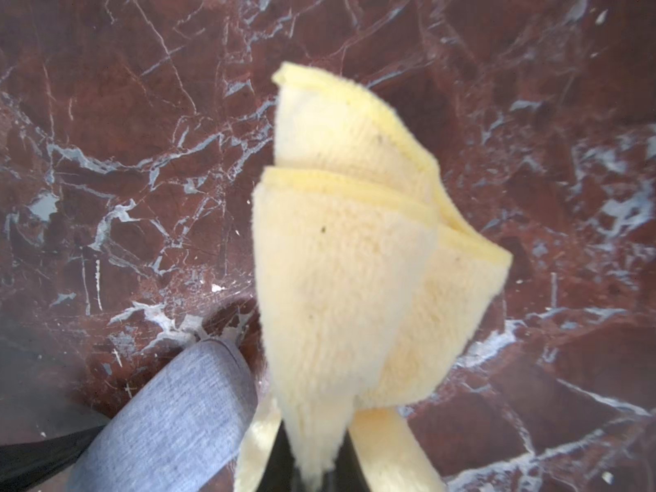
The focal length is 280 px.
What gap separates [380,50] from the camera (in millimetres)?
150

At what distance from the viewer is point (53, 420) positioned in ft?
0.621

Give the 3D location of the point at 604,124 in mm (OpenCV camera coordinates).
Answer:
(145, -60, 156)

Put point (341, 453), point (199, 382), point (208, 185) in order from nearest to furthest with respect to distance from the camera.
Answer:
point (341, 453), point (199, 382), point (208, 185)

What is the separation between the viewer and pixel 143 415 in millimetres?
146

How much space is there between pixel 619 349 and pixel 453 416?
10.3 cm

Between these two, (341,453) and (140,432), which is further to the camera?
(140,432)

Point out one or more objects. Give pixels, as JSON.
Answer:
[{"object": "folded yellow cloth", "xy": [351, 276]}]

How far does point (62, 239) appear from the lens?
168 mm

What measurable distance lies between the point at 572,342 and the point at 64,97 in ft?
1.089

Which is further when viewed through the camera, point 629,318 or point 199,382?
point 629,318

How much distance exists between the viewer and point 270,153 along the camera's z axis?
0.159 m

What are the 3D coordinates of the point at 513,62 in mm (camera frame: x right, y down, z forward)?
(96, -89, 151)

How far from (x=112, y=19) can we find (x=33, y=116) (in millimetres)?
73

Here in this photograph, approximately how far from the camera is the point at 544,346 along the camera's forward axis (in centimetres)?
17.6

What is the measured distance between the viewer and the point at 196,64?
0.151 meters

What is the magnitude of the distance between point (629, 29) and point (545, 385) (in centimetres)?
18.4

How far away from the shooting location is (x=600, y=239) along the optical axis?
0.543ft
